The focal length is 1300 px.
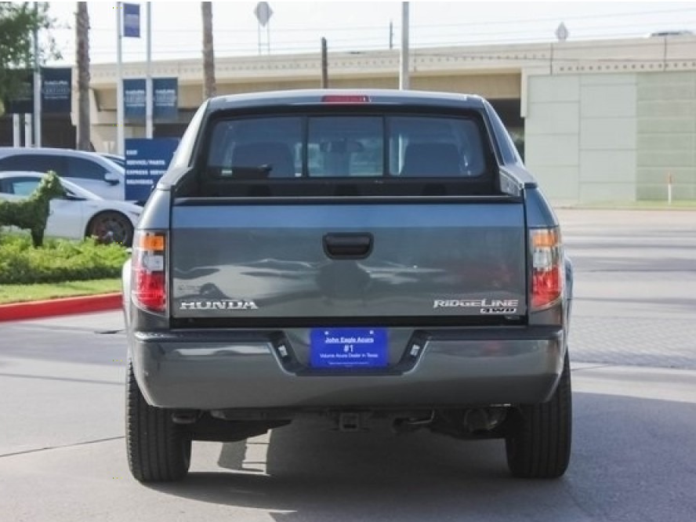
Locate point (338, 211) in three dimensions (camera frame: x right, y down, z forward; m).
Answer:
(-0.04, -0.21, 5.56)

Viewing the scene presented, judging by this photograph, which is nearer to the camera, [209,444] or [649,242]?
[209,444]

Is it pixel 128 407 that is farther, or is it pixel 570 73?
pixel 570 73

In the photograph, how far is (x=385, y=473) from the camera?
21.7 ft

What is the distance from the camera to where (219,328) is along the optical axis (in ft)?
18.3

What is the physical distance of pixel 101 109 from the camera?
232 ft

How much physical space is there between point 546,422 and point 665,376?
3.78m

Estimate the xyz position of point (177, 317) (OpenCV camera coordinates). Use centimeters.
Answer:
(-73, 24, 557)

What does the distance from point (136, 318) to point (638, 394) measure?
440cm

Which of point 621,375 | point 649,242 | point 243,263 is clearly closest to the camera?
point 243,263

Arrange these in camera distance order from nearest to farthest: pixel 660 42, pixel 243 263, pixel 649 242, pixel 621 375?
pixel 243 263, pixel 621 375, pixel 649 242, pixel 660 42

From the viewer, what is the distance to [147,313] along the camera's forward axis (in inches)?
221

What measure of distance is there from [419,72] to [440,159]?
177 feet

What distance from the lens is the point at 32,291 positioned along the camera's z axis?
1477cm

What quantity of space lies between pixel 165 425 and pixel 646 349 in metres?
5.96

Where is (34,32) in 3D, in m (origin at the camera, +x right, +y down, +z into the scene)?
(-8.38, -6.10, 34.76)

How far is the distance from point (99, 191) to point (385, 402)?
1974 centimetres

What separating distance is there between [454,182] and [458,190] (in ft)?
0.20

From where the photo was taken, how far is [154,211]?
562 centimetres

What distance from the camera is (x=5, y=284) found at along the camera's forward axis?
1552cm

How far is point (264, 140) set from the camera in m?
6.58

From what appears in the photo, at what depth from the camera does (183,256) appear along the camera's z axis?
5.54 meters

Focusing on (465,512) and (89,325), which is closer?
(465,512)
